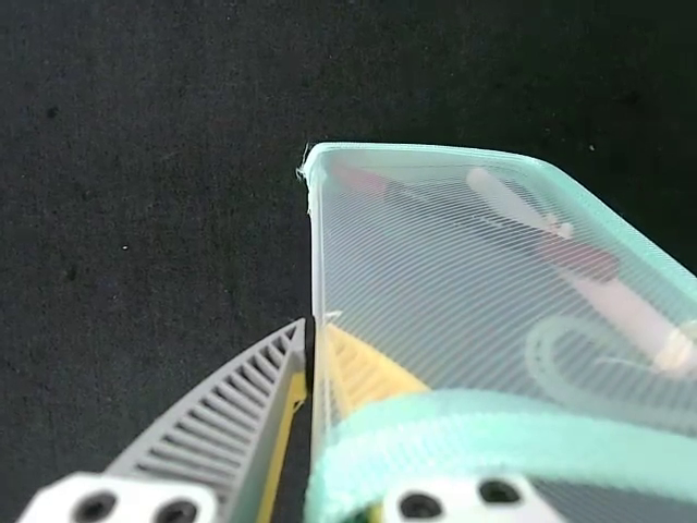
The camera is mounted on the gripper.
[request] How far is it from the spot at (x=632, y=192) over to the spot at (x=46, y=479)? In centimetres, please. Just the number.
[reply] 33.0
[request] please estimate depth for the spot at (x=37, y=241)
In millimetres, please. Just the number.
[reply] 237
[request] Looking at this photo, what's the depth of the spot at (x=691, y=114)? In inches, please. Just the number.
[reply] 8.6
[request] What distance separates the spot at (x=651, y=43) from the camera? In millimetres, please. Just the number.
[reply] 212
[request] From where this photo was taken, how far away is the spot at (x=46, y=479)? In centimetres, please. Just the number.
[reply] 26.7
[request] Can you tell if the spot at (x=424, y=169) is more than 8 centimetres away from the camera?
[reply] yes
